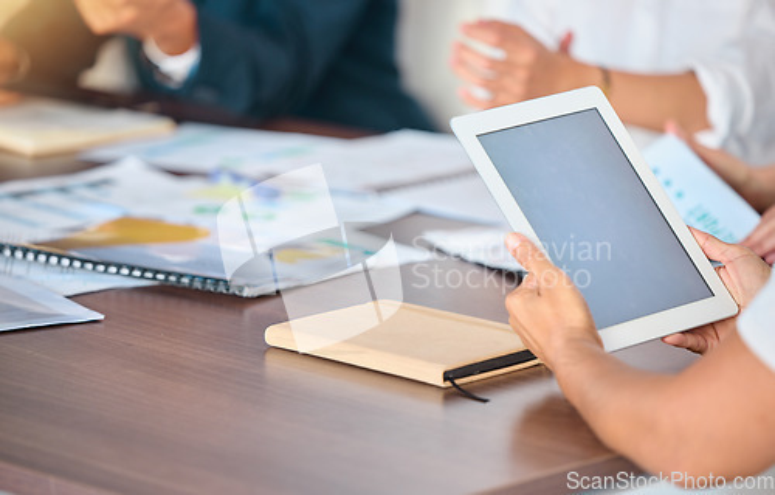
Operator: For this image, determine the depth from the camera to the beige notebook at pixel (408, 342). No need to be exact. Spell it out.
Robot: One hundred thirty-eight centimetres.
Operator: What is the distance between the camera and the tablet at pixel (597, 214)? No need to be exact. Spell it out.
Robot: One hundred thirty-six centimetres.
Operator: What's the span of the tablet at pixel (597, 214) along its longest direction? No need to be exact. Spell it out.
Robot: Twenty-six centimetres.
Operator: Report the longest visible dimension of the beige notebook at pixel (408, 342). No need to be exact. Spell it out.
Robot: Twenty-four centimetres.
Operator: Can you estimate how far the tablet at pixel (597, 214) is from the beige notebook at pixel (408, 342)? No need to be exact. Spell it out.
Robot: Twenty centimetres.
